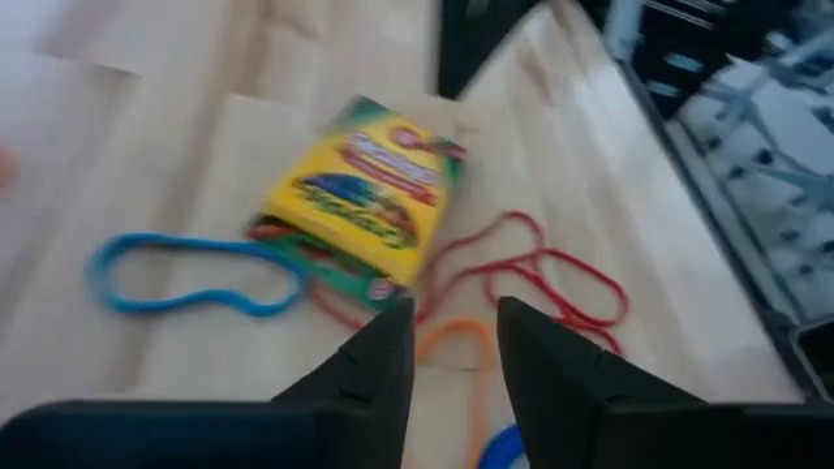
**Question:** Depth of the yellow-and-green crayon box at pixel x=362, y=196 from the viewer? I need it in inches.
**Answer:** roughly 7.6 inches

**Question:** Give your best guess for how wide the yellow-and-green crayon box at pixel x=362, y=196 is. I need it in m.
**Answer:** roughly 0.070 metres

